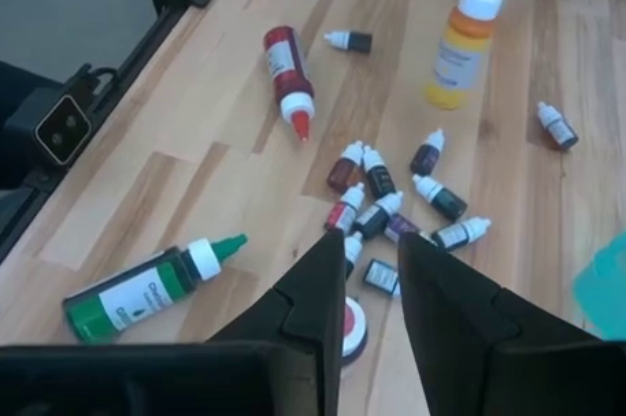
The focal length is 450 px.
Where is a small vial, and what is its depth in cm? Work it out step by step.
Location: (441, 197)
Endpoints: (412, 177), (461, 214)
Span in the image = sqrt((461 - 412)^2 + (214 - 177)^2) = 61 px
Actual span ≈ 4.8 cm
Distance from the camera = focal length * actual span / span in the image = 450 * 4.8 / 61 = 35.4 cm
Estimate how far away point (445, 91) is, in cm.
34.7
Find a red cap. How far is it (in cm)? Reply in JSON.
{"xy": [297, 117], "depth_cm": 37.4}
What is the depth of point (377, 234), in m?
0.34
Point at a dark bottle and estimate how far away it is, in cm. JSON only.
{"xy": [423, 163], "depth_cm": 36.6}
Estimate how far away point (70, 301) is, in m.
0.27
